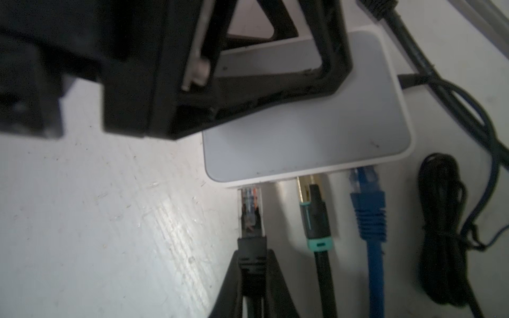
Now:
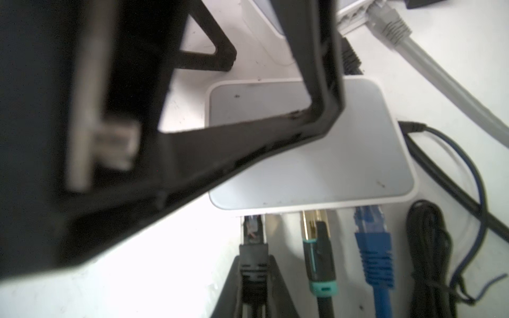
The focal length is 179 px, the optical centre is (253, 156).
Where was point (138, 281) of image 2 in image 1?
[173, 231]
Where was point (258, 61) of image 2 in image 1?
hidden
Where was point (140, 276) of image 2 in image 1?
[175, 227]
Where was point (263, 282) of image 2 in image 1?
on the gripper
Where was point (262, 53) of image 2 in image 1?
hidden
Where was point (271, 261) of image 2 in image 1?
on the gripper
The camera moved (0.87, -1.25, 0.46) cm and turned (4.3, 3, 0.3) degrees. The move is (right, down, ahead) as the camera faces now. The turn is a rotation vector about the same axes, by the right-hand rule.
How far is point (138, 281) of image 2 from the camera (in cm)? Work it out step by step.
Same point in image 1: (173, 231)
Lens distortion: small, but non-square pixels can throw off triangulation
Depth by eye: about 9.4 cm
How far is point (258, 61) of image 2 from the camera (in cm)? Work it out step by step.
Same point in image 1: hidden, so can't triangulate
Depth by eye: about 12.8 cm
